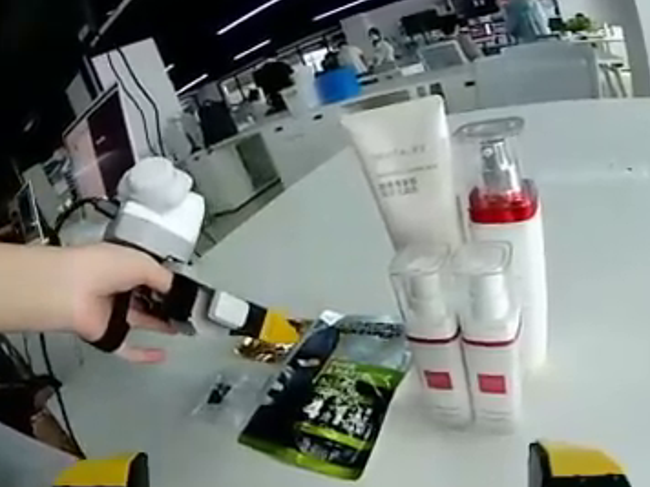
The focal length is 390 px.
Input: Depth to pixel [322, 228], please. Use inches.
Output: 23.7 in
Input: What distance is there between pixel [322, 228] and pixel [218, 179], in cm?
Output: 314.8 cm
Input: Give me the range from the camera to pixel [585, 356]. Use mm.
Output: 213 mm
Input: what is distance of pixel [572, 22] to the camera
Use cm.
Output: 346.7 cm
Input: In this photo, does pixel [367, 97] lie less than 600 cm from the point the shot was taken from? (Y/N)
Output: Y
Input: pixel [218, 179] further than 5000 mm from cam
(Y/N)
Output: N
